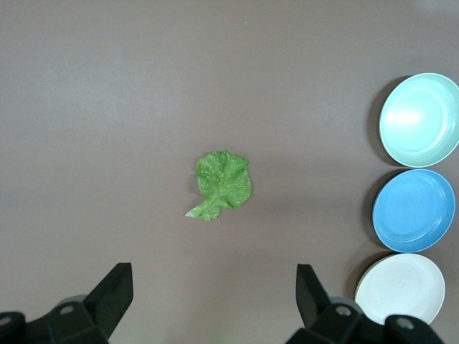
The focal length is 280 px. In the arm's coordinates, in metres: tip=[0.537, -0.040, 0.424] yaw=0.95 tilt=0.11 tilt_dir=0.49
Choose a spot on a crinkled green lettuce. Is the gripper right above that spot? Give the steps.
Crinkled green lettuce: pixel (224, 180)
Going straight down, the gripper lands at: (207, 178)
Gap right in the image ≈ 0.033 m
Gap up in the image ≈ -0.007 m
Image right, in the arm's axes = (cos(yaw), sin(yaw)) = (cos(0.95), sin(0.95)) = (0.582, 0.813)
Image up, in the arm's axes = (-sin(yaw), cos(yaw)) = (-0.813, 0.582)
Move = gap right × image right + gap up × image up = 0.033 × (0.582, 0.813) + (-0.007) × (-0.813, 0.582) = (0.025, 0.023) m
New position = tip + move = (0.537, -0.040) + (0.025, 0.023) = (0.562, -0.017) m
Distance to move = √(0.025² + 0.023²) = 0.034 m
Lined up (within 0.02 m)? 0.034 ≥ 0.02, so no
